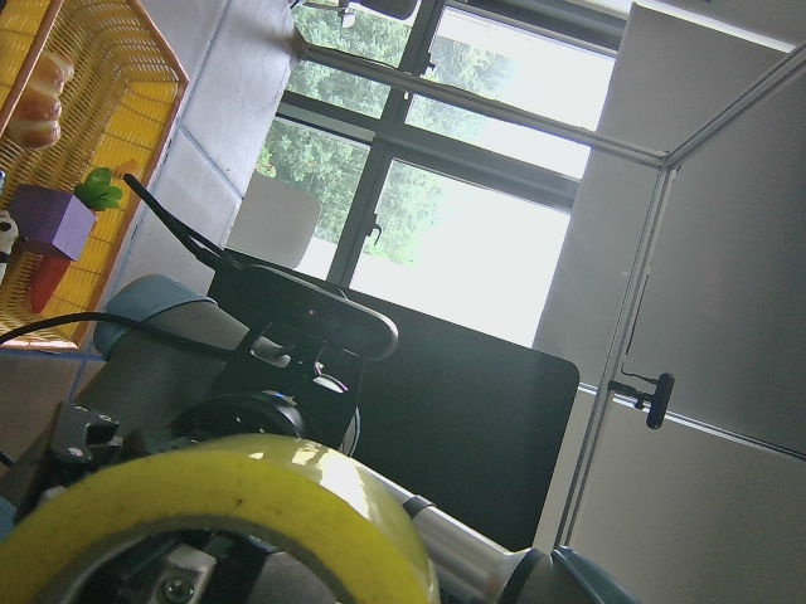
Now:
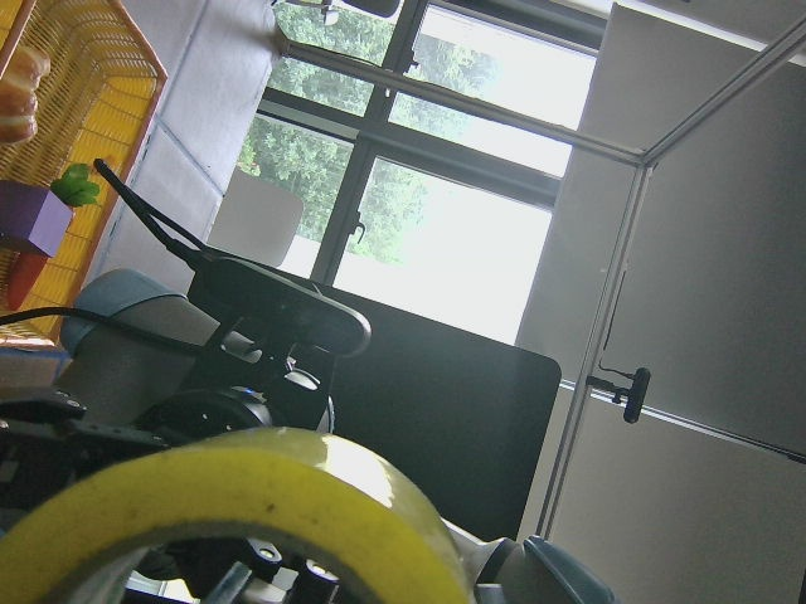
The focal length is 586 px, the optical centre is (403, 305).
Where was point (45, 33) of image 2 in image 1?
[69, 38]
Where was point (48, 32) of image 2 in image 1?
[71, 37]
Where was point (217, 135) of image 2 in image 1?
[236, 138]
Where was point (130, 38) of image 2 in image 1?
[152, 43]
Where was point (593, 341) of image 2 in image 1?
[615, 345]
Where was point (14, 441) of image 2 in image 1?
moved
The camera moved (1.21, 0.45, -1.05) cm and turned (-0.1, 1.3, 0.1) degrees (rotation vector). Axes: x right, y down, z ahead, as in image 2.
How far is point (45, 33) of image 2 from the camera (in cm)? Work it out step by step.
Same point in image 1: (69, 38)
Lens distortion: small
Corrected for the turn = (69, 38) rotated by (0.1, -1.3, -0.1) degrees = (50, 34)
Shift in x = 50 - 45 = 5 px, too small to triangulate
Depth by eye ≈ 62.8 cm
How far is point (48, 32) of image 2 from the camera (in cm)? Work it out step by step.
Same point in image 1: (71, 37)
Lens distortion: small
Corrected for the turn = (71, 37) rotated by (0.1, -1.3, -0.1) degrees = (52, 33)
Shift in x = 52 - 48 = 4 px, too small to triangulate
Depth by eye ≈ 62.7 cm
